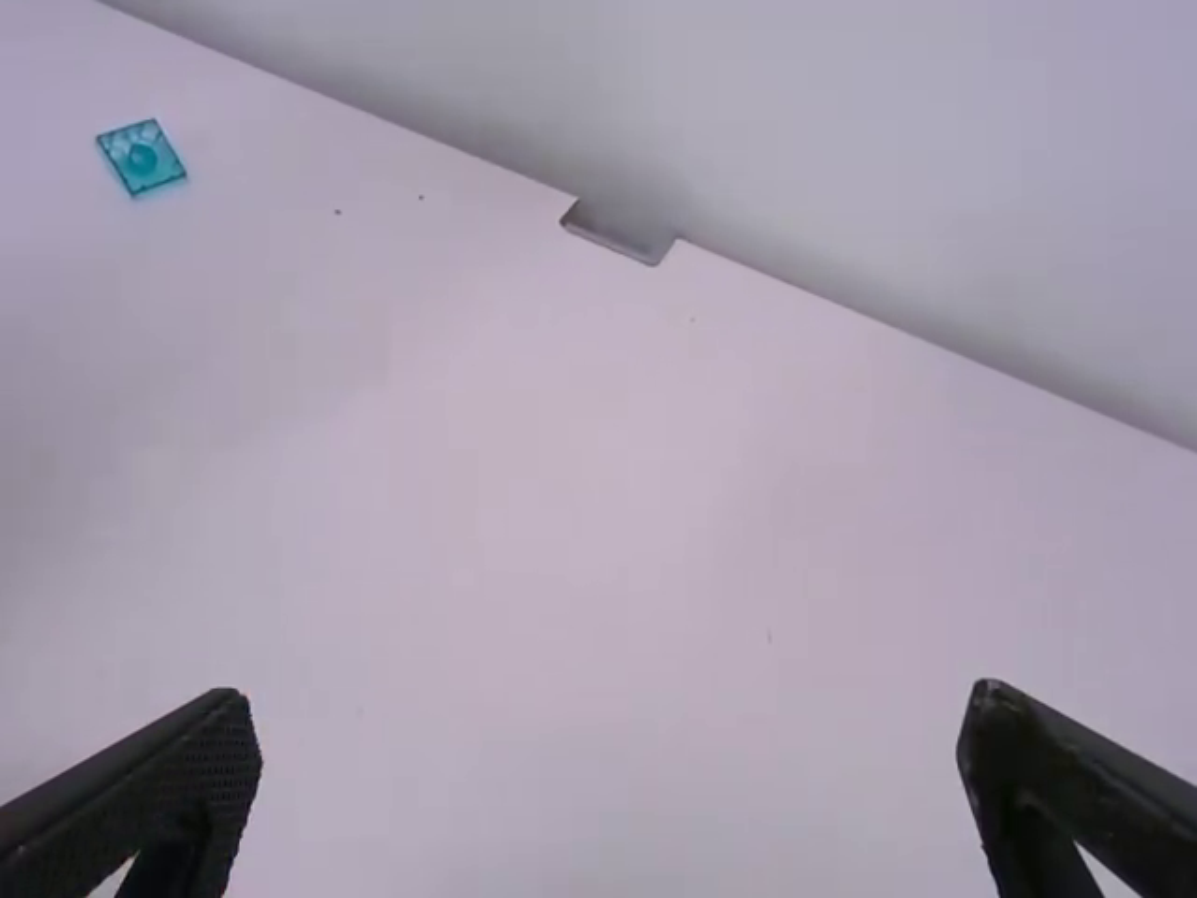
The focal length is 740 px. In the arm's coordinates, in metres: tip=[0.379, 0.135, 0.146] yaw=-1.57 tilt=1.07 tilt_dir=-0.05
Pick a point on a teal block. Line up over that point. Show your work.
Teal block: at (141, 159)
Where the gripper would land: (551, 878)
Gap right in the image: about -0.243 m
Gap up in the image: about 0.341 m
Image right, in the arm's axes = (cos(yaw), sin(yaw)) = (cos(-1.57), sin(-1.57)) = (0.001, -1.000)
Image up, in the arm's axes = (-sin(yaw), cos(yaw)) = (1.000, 0.001)
Move = gap right * image right + gap up * image up = -0.243 * (0.001, -1.000) + 0.341 * (1.000, 0.001) = (0.341, 0.243) m
Goal = tip + move = (0.379, 0.135) + (0.341, 0.243) = (0.720, 0.378) m
Distance to move = sqrt(0.341^2 + 0.243^2) = 0.419 m
Lined up to begin with (within 0.02 m)? 0.419 >= 0.02, so no
